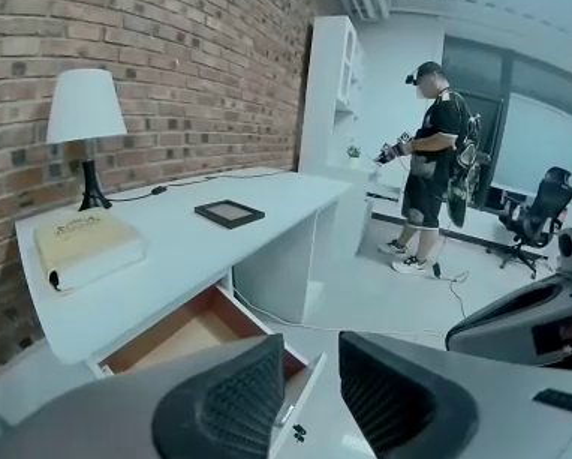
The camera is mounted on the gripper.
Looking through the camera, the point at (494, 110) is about 2.1 m away.
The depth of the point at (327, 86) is 1.5 m.
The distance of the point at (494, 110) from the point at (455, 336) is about 3.7 m.
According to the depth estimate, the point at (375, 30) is 2.1 m from the camera.
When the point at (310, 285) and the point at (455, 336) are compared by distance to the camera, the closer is the point at (455, 336).
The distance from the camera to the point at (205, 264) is 0.4 m.
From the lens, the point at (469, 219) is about 2.4 m away.
